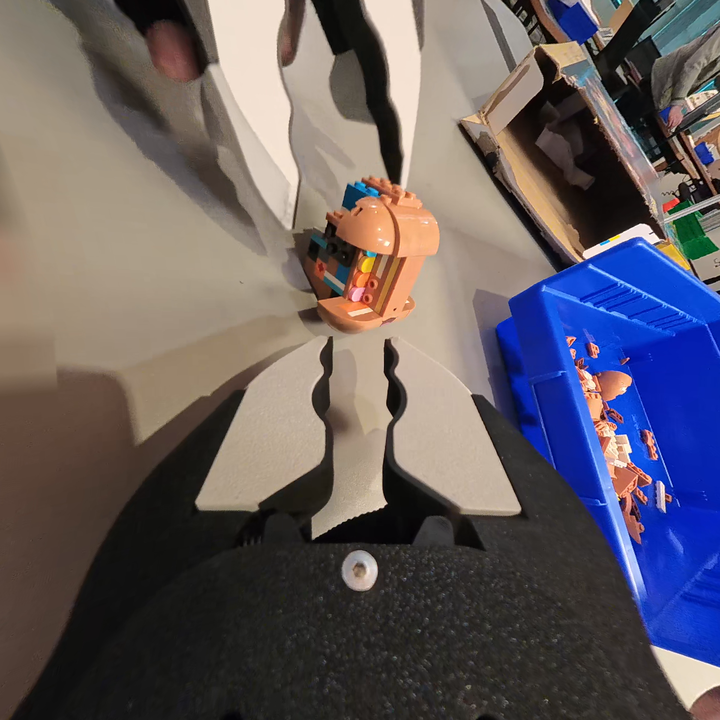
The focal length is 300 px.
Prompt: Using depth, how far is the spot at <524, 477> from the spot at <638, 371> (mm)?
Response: 431 millimeters

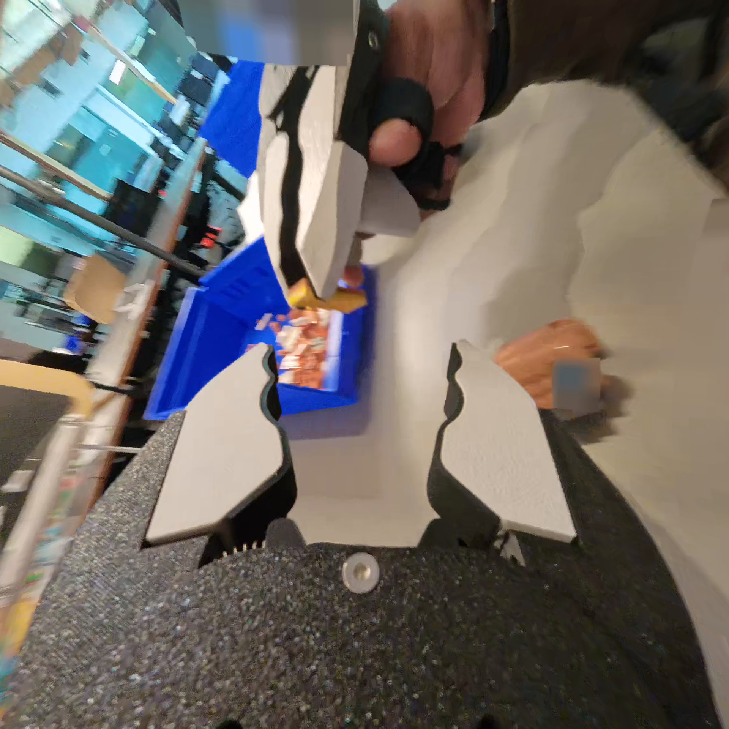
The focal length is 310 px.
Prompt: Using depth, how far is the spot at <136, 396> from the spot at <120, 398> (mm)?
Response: 89 millimeters

